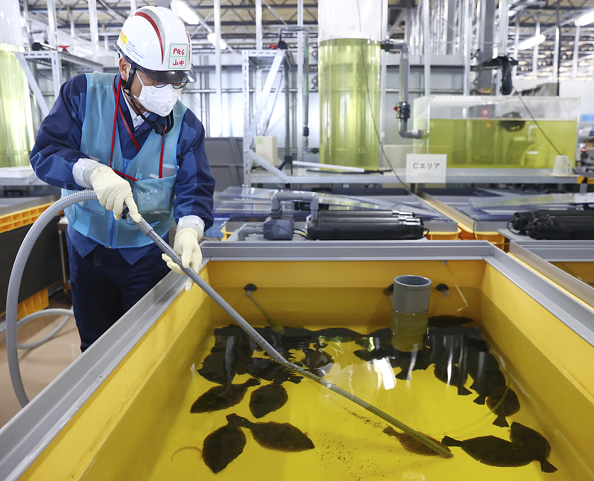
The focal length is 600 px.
Okay, the navy trousers versus the white hard hat: which one's closer to the camera?
1: the white hard hat 2: the navy trousers
1
How far does the spot at pixel 116,240 lie from the point of view of this shot?
1: 3.29 m 2: 2.14 m
2
Which one is less deep in the scene, the red lanyard or the green algae cylinder @ 350,101?
1: the green algae cylinder 2: the red lanyard
2
